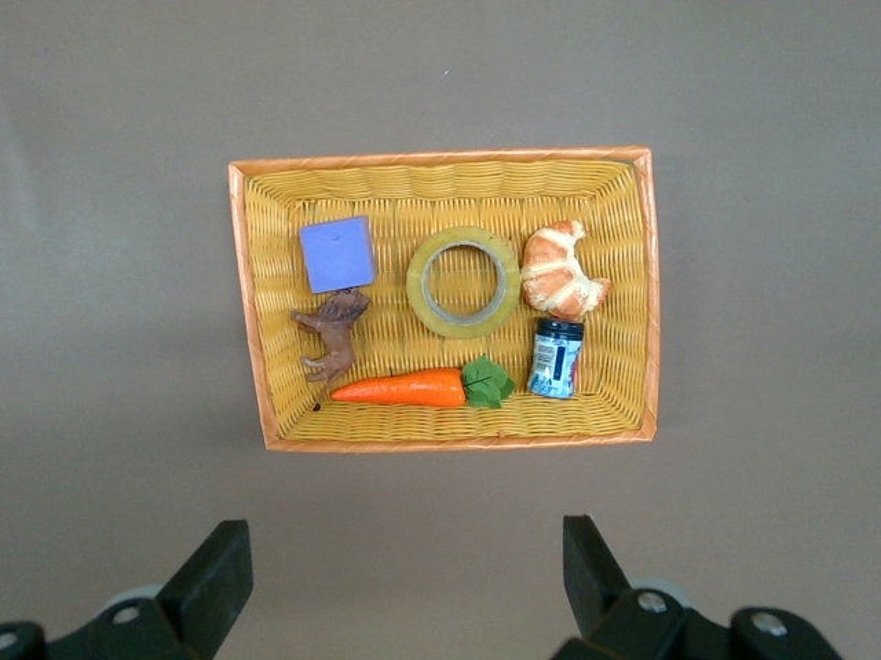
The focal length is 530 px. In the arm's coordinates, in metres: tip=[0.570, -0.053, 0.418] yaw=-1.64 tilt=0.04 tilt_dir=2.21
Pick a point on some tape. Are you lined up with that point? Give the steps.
Tape: at (478, 323)
Going straight down, the gripper lands at: (441, 336)
Offset right in the picture: about 0.037 m
Offset up in the picture: about 0.013 m
Picture right, in the arm's axes = (cos(yaw), sin(yaw)) = (cos(-1.64), sin(-1.64)) = (-0.069, -0.998)
Picture up, in the arm's axes = (-sin(yaw), cos(yaw)) = (0.998, -0.069)
Move = offset right * picture right + offset up * picture up = 0.037 * (-0.069, -0.998) + 0.013 * (0.998, -0.069) = (0.010, -0.038) m
Target = tip + move = (0.570, -0.053) + (0.010, -0.038) = (0.580, -0.091) m
Distance to move = sqrt(0.010^2 + (-0.038)^2) = 0.039 m
Lined up (within 0.02 m)? 0.039 >= 0.02, so no
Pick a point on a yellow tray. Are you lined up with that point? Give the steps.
Yellow tray: at (512, 191)
Going straight down, the gripper lands at: (441, 336)
Offset right in the picture: about 0.074 m
Offset up in the picture: about 0.145 m
Picture right, in the arm's axes = (cos(yaw), sin(yaw)) = (cos(-1.64), sin(-1.64)) = (-0.069, -0.998)
Picture up, in the arm's axes = (-sin(yaw), cos(yaw)) = (0.998, -0.069)
Move = offset right * picture right + offset up * picture up = 0.074 * (-0.069, -0.998) + 0.145 * (0.998, -0.069) = (0.140, -0.084) m
Target = tip + move = (0.570, -0.053) + (0.140, -0.084) = (0.710, -0.137) m
Distance to move = sqrt(0.140^2 + (-0.084)^2) = 0.163 m
Lined up (within 0.02 m)? 0.163 >= 0.02, so no
